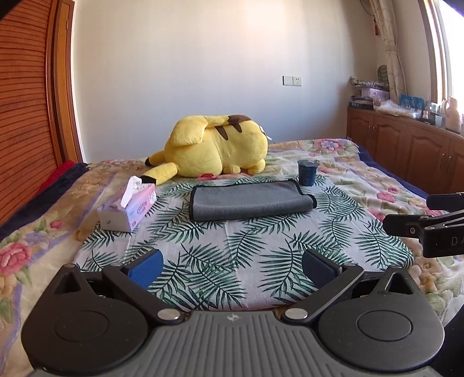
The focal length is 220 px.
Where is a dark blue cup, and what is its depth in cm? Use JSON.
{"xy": [306, 172], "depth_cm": 61.1}
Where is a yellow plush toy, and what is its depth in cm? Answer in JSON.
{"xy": [215, 148], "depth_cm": 75.0}
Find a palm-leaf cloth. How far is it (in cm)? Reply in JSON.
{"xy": [226, 241], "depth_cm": 40.2}
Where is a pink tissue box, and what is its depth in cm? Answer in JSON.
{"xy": [128, 207], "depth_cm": 42.1}
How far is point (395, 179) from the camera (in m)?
0.692
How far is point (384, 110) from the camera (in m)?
1.225
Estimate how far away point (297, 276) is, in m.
0.305
